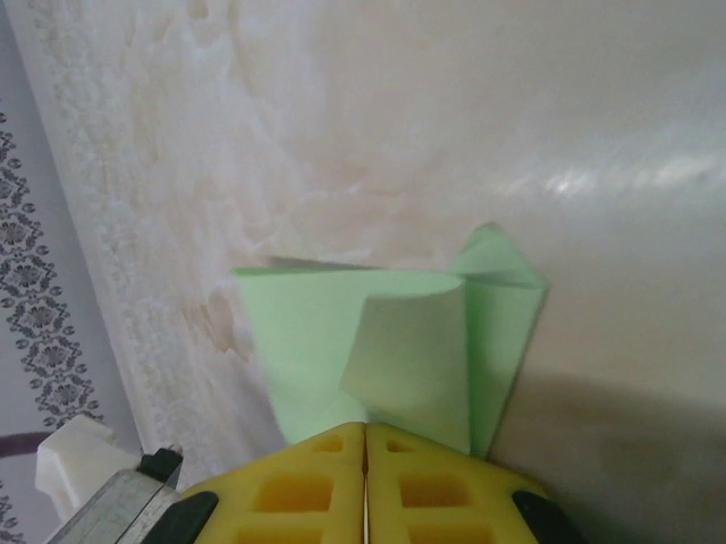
Identify whichever of point (x=488, y=494) and point (x=262, y=59) lies farther from the camera.
[A] point (x=262, y=59)
[B] point (x=488, y=494)

[A]

Please identify which of point (x=220, y=349) and point (x=546, y=493) is nearest the camera.
[A] point (x=220, y=349)
[B] point (x=546, y=493)

[B]

What distance is point (x=477, y=456) from the camera at?
[A] 77 mm
[B] 121 mm
[C] 49 mm
[D] 191 mm

[A]

Would you say point (x=152, y=19) sits under 100 mm away from the camera?
[A] Yes
[B] No

[B]

Depth estimate for point (x=490, y=122), please.
[A] 28 mm
[B] 58 mm

[B]

